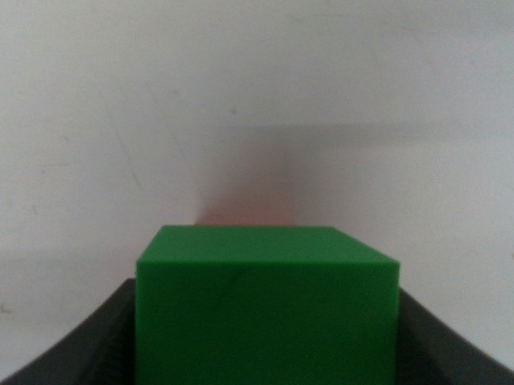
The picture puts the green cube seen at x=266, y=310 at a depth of 10 centimeters.
